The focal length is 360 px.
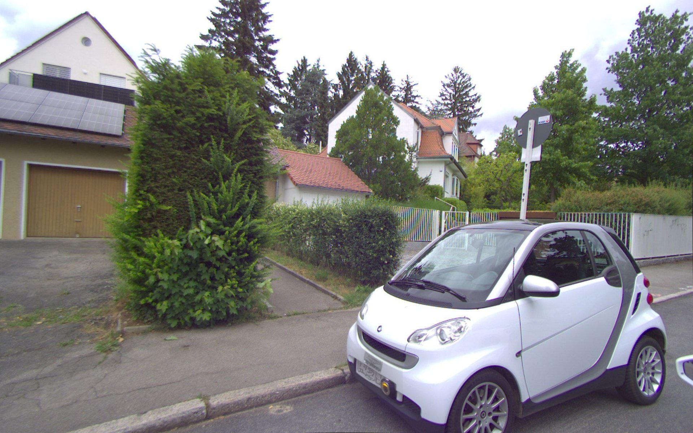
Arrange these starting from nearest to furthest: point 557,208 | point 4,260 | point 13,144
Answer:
point 4,260
point 13,144
point 557,208

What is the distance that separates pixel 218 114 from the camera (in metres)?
4.69

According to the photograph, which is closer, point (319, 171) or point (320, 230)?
point (320, 230)

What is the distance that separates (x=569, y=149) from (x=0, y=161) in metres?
22.2

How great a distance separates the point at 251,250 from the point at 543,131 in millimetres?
4547

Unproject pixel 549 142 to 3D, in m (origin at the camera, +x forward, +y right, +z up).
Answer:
(17.39, 9.80, 3.61)

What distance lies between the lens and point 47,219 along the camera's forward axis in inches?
430

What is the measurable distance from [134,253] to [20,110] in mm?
10229

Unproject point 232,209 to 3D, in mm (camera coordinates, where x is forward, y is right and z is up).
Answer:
(4831, -1583, 132)

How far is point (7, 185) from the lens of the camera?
33.5ft

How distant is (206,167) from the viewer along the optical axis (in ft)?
15.2

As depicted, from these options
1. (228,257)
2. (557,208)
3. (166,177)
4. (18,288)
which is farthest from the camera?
(557,208)

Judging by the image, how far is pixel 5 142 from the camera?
10.1 m

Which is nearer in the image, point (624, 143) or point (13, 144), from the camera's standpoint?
point (13, 144)

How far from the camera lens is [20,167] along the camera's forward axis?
10348 millimetres

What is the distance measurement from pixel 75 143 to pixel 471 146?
172ft

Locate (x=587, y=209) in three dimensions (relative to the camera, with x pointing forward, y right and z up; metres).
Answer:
(12.48, 8.36, 0.31)

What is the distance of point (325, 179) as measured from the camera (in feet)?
45.9

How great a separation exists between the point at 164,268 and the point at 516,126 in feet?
17.8

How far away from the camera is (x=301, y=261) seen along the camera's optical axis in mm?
9019

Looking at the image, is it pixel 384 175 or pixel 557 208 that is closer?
pixel 557 208

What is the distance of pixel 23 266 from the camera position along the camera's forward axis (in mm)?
6960

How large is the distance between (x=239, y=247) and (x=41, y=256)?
6173 millimetres
